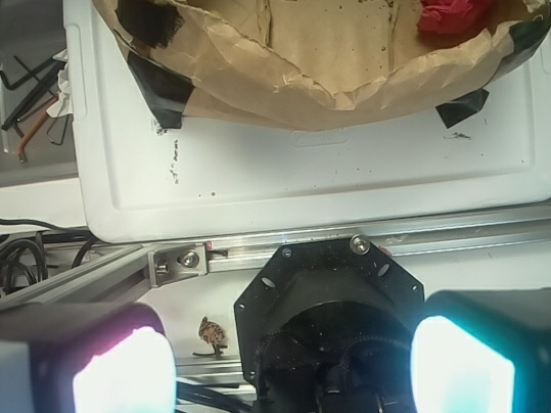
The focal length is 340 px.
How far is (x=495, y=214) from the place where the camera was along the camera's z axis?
286mm

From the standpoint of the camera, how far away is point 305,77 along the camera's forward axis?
0.514 feet

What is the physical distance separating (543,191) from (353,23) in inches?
8.91

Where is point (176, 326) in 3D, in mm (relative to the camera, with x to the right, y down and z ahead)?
(-89, 108, 302)

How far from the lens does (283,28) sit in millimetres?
293

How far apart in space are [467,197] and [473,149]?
4.3 centimetres

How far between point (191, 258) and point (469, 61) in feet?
0.803

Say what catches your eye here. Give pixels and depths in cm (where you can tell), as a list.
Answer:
- brown bag (306, 92): 15.8 cm
- aluminium rail (375, 236)

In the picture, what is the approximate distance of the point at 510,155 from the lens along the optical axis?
287 millimetres

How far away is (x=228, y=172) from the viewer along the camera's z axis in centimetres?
29.6

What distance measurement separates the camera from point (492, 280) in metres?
0.285

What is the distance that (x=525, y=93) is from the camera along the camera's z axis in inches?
11.32

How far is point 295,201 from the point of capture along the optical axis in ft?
0.961

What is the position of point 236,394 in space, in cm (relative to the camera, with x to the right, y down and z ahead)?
(-3.5, 16.7, 29.5)

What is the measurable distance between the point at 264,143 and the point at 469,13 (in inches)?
7.46
